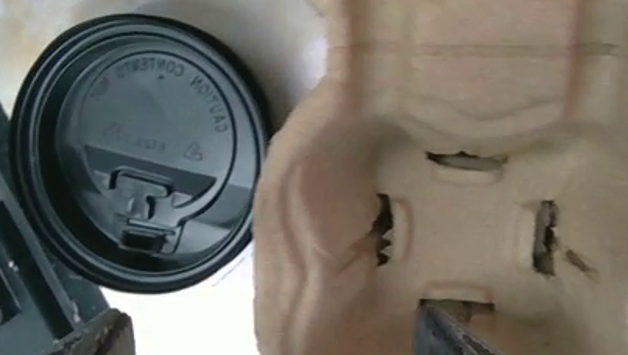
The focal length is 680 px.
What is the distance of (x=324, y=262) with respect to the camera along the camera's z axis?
169 mm

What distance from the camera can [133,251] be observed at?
0.24 meters

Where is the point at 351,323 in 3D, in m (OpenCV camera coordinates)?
(0.011, 0.042, 0.192)

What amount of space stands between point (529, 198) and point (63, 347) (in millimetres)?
137

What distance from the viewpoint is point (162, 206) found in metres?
0.24

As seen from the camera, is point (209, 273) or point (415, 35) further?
point (209, 273)

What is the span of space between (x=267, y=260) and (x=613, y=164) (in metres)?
0.09

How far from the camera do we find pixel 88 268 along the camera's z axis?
235 mm

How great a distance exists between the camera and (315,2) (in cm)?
15.2

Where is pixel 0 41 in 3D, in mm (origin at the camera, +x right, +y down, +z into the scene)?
(-124, -54, 266)

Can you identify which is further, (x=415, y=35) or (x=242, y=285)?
(x=242, y=285)

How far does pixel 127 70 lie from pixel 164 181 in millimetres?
39

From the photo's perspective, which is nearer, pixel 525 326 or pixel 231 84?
pixel 525 326

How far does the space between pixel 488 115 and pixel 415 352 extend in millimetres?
55

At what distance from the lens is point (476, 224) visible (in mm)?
201

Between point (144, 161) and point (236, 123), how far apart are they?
0.04 metres

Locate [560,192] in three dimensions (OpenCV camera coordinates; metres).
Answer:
(0.069, 0.004, 0.192)

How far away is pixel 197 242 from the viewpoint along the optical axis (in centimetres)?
23.8

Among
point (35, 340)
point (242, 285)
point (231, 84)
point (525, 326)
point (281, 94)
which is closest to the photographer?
point (525, 326)

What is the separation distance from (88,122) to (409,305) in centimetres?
12.8

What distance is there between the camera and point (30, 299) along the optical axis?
0.961 feet

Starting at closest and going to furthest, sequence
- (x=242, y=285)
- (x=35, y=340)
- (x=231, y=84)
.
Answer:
1. (x=231, y=84)
2. (x=242, y=285)
3. (x=35, y=340)

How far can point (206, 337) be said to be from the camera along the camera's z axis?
0.28 meters
